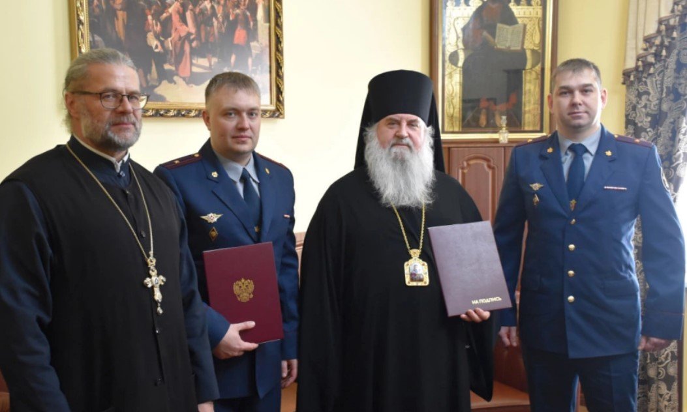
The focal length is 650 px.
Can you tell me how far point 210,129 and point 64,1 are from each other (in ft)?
5.32

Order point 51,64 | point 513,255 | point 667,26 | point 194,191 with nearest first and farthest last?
point 194,191 → point 513,255 → point 51,64 → point 667,26

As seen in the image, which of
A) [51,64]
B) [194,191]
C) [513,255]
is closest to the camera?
[194,191]

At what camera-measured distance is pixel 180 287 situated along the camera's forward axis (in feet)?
6.99

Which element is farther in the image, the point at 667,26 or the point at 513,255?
the point at 667,26

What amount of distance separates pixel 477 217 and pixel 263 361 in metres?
1.06

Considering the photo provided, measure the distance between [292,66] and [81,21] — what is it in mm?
1408

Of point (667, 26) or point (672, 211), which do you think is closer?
point (672, 211)

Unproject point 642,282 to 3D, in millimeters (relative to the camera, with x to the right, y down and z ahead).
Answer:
(2000, 513, 4332)

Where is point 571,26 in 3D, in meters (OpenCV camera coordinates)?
(1.73, -1.37, 4.93)

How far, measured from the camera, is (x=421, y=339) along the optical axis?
8.14ft

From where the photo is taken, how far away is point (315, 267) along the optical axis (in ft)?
8.36

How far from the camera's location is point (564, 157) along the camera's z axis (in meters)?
2.77

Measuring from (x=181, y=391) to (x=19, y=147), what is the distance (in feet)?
6.59

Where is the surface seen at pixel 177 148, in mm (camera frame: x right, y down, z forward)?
(-1031, -358, 4012)

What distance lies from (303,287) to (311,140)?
2.16 m

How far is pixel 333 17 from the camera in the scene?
4574mm

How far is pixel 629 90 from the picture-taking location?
4.44 metres

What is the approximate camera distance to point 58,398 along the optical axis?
1687 mm

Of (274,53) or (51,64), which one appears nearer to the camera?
(51,64)

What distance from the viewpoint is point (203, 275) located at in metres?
2.41

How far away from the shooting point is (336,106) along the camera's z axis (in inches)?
183

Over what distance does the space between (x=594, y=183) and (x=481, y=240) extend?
0.59 m
